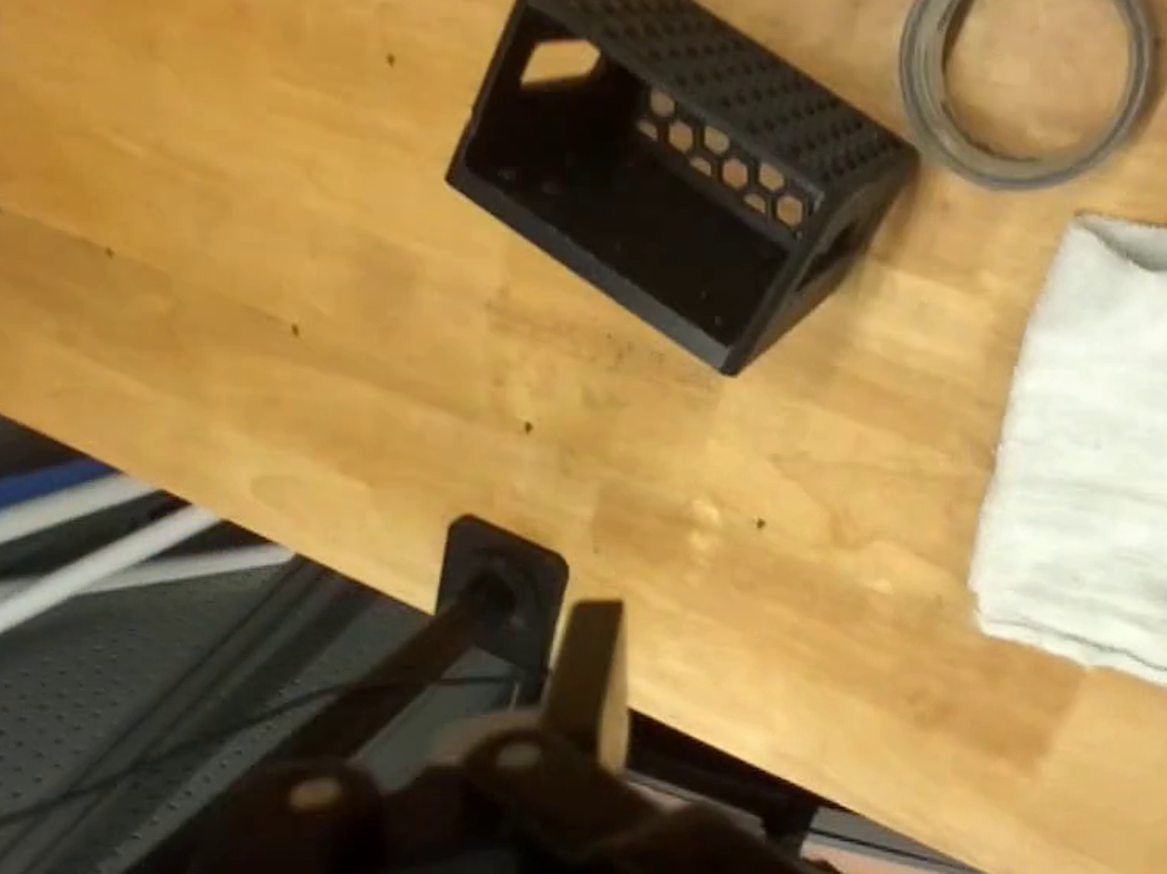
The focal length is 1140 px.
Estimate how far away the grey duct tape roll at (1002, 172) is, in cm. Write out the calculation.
Physical size: about 9.6 cm
Edges: (899, 59), (1153, 59)
Size in pixels = 1153 - 899 = 254 px
Distance = focal length * physical size / size in pixels = 1140 * 9.6 / 254 = 43.1 cm
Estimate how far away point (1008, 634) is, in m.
0.558
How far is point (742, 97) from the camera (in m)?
0.412
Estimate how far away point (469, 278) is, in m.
0.599
